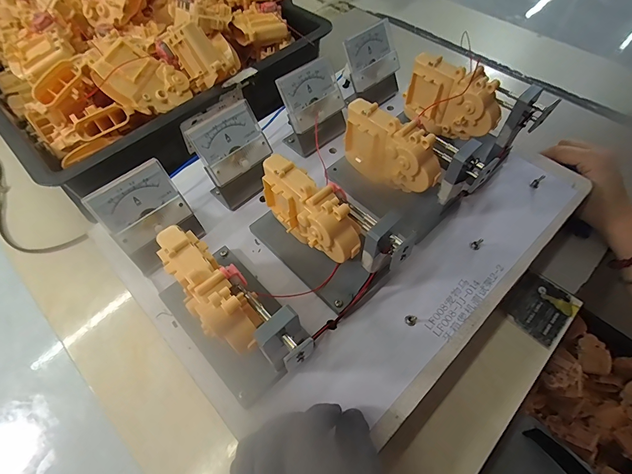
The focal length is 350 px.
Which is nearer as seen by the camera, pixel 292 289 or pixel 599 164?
pixel 292 289

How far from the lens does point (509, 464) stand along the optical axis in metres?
0.400

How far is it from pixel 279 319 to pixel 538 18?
40.37 inches

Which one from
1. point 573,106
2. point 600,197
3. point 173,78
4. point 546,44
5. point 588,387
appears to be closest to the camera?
point 600,197

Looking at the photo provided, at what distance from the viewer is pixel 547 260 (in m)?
0.385

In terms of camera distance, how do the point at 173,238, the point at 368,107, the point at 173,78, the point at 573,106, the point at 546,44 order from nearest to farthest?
the point at 173,238
the point at 368,107
the point at 173,78
the point at 573,106
the point at 546,44

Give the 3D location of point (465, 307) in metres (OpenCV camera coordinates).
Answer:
(0.125, 0.059, 0.291)

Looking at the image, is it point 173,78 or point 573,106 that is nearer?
point 173,78

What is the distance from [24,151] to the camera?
0.364 metres

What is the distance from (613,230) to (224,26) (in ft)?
1.705

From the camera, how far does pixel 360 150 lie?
13.22 inches

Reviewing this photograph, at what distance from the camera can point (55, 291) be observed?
38.8 cm

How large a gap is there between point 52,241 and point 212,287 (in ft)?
1.062

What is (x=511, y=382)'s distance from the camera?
1.060 ft

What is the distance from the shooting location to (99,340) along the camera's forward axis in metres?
0.356

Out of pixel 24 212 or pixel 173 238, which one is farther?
pixel 24 212

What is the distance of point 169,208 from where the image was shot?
0.989 feet

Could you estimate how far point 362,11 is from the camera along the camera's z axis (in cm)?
67.7

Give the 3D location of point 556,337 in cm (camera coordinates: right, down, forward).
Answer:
(23.6, 9.9, 34.3)

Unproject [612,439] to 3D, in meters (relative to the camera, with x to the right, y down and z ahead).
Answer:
(0.664, 0.454, 0.780)

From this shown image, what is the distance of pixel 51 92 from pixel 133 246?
22.0 cm

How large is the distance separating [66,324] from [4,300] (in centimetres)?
8.5

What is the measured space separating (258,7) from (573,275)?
532 mm
